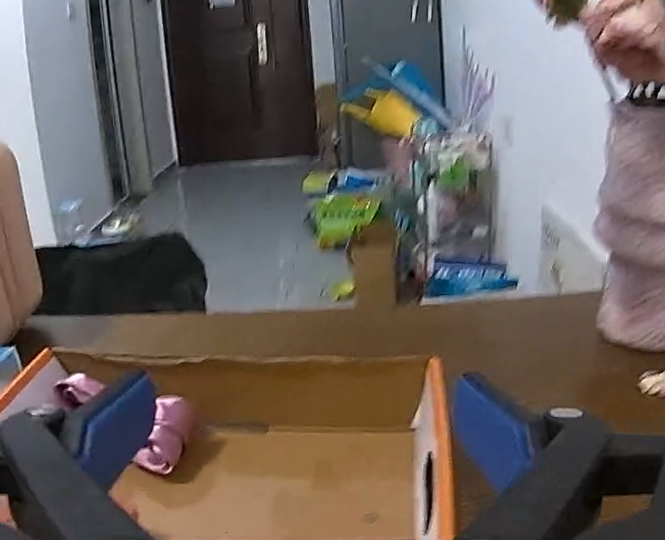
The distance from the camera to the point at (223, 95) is 4.52 m.
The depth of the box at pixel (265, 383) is 0.45 m.
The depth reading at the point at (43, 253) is 1.23 m.
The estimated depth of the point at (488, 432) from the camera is 0.12 m.
